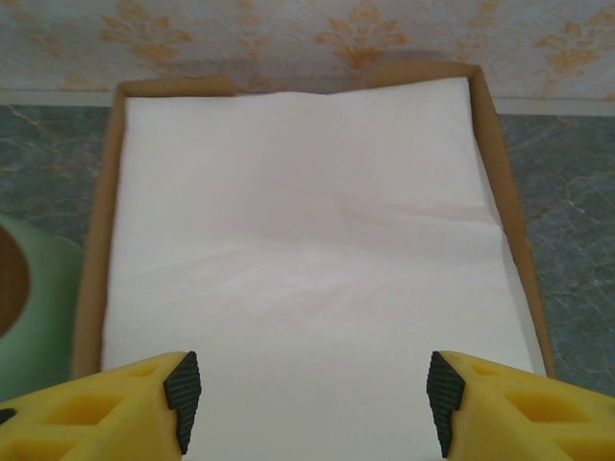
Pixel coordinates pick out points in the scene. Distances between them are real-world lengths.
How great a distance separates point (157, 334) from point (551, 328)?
22.0 cm

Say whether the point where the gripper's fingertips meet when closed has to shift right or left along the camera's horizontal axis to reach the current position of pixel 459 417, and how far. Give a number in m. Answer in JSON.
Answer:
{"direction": "right", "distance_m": 0.030}

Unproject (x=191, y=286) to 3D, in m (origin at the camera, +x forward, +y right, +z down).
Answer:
(0.188, -0.060, 0.030)

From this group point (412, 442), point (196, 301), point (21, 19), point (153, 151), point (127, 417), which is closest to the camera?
point (127, 417)

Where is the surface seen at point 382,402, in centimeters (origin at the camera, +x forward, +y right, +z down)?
(16.9, 3.2, 8.0)

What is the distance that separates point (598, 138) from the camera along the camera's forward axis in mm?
260

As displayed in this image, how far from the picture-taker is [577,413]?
0.063 meters

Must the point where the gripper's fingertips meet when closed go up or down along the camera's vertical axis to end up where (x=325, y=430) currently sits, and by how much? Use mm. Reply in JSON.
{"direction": "down", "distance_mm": 56}

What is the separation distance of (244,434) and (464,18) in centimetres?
25.8

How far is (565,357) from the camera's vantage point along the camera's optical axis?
215 millimetres

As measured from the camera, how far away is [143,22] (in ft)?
0.773

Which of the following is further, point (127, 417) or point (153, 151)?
point (153, 151)

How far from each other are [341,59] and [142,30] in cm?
13.2

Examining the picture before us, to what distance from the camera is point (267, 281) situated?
0.620ft

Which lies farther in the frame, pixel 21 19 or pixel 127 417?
pixel 21 19

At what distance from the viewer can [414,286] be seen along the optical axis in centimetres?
18.5

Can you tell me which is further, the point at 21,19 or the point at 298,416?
the point at 21,19

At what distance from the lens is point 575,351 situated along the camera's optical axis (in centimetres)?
21.6

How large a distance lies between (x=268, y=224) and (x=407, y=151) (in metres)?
0.087

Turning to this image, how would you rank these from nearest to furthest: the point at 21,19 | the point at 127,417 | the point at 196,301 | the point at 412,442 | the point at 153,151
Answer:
the point at 127,417
the point at 412,442
the point at 196,301
the point at 153,151
the point at 21,19

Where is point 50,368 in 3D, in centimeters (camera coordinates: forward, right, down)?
(19.1, -13.4, 7.3)

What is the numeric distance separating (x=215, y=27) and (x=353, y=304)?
0.631 feet

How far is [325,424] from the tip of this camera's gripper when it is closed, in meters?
0.092

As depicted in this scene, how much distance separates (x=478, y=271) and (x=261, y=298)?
0.107m

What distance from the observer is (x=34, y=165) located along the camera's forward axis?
26.0 centimetres

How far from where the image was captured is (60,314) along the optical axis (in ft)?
0.611

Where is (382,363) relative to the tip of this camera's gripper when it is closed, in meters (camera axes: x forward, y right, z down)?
(0.082, 0.033, 0.029)
